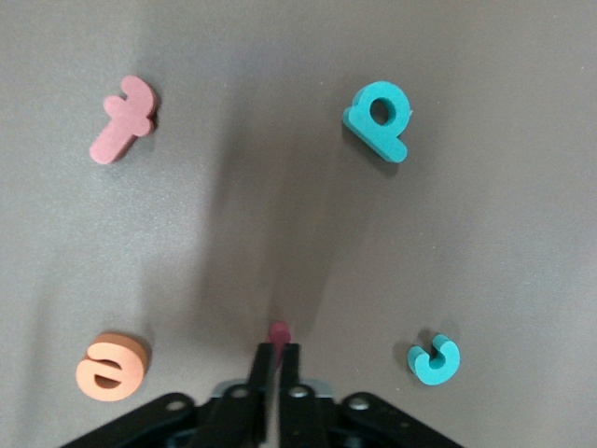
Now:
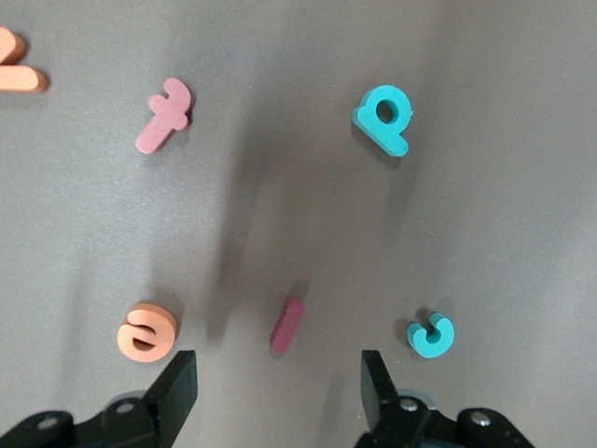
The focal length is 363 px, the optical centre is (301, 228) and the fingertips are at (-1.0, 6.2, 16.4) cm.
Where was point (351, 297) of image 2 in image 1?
[345, 319]
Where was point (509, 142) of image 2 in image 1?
[520, 144]
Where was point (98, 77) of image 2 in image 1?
[44, 76]
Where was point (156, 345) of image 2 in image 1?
[122, 382]
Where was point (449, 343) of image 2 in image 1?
[454, 368]
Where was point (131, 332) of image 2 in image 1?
[93, 368]
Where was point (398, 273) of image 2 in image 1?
[397, 292]
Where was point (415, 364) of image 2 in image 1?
[417, 391]
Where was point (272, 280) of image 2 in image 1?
[256, 304]
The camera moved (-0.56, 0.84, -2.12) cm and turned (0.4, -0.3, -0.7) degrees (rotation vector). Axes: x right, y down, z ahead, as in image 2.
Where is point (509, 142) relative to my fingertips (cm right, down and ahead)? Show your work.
Same point in image 1: (520, 144)
Lens distortion: small
Corrected for the turn = (520, 144) rotated by (-0.4, 0.3, 0.7) degrees = (523, 149)
Shift in x = 523 - 509 = 14 px
Pixels from centre = 523 - 301 = 222 px
Depth = (focal length * move right - pixels from centre * move ahead) / shift = (363 * (-0.56) - 222 * (-2.12)) / 14 = (-203.28 - (-470.64)) / 14 = 267.36 / 14 = 19.1 cm
Right of the camera: about 11.1 cm
Down from the camera: about -4.6 cm
Offset = (right, down, depth) - fingertips = (11.1, -4.6, 19.1) - (-1.0, 6.2, 16.4) = (12.1, -10.8, 2.7) cm
Between the fingers? no
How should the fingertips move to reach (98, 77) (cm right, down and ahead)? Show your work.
Same point in image 1: (44, 76)
Lens distortion: small
Corrected for the turn = (44, 76) rotated by (-0.4, 0.3, 0.7) degrees = (49, 76)
Shift in x = 49 - 98 = -49 px
Pixels from centre = 49 - 301 = -252 px
Depth = (focal length * move right - pixels from centre * move ahead) / shift = (363 * (-0.56) - (-252) * (-2.12)) / (-49) = (-203.28 - 534.24) / (-49) = -737.52 / (-49) = 15.1 cm
Right of the camera = (x - centre x) * depth / focal length = (98 - 301) * 15.1 / 363 = -8.4 cm
Down from the camera = (y - centre y) * depth / focal length = (77 - 228) * 15.1 / 363 = -6.3 cm
Offset = (right, down, depth) - fingertips = (-8.4, -6.3, 15.1) - (-1.0, 6.2, 16.4) = (-7.4, -12.5, -1.3) cm
Between the fingers? no
